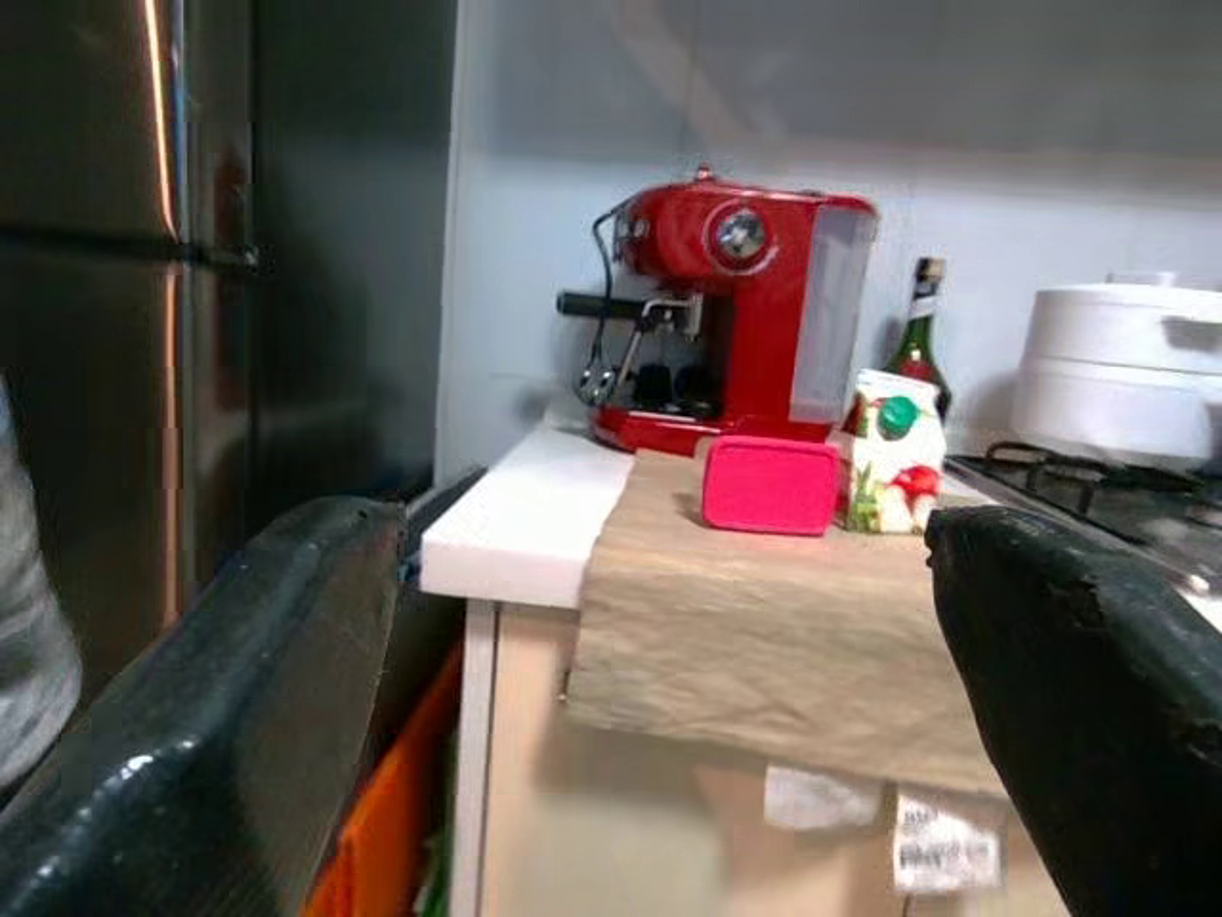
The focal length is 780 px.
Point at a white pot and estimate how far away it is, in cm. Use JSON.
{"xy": [1121, 358], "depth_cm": 73.0}
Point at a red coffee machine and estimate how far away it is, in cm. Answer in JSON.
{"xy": [757, 268], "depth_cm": 74.6}
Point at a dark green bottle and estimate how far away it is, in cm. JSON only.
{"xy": [913, 358], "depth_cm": 87.0}
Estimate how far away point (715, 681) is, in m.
0.44
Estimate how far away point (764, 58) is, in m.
0.92
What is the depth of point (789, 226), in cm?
73.6
